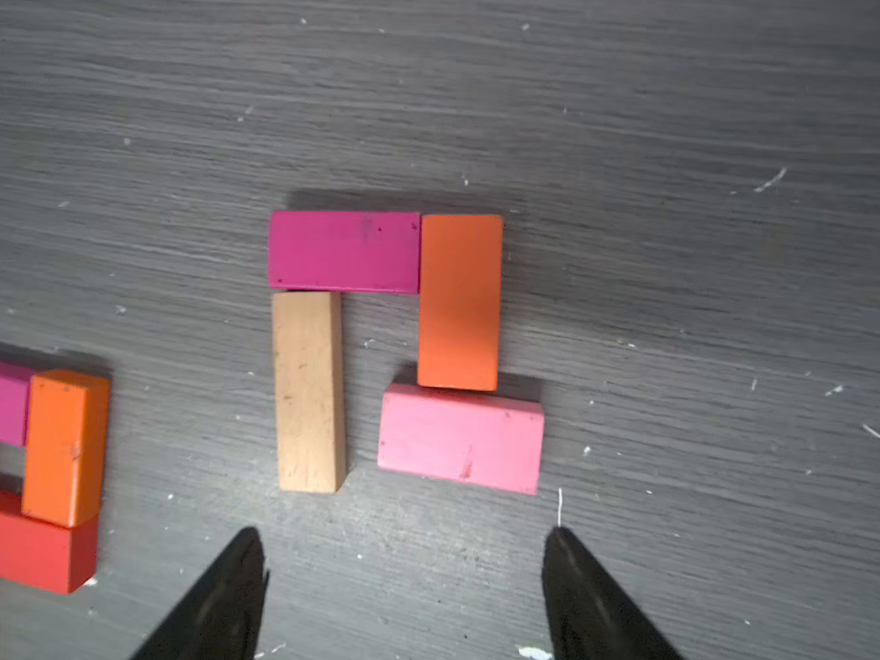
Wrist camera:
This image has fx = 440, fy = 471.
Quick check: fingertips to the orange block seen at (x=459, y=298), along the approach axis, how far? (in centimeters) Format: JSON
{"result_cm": 8}
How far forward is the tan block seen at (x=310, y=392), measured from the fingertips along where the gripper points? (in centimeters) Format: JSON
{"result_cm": 8}
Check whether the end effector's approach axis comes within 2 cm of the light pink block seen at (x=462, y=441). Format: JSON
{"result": false}
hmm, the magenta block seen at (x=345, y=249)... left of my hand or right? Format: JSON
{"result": "left"}
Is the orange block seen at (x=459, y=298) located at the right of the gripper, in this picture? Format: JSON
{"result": true}
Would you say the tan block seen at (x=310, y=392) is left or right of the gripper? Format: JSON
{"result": "left"}
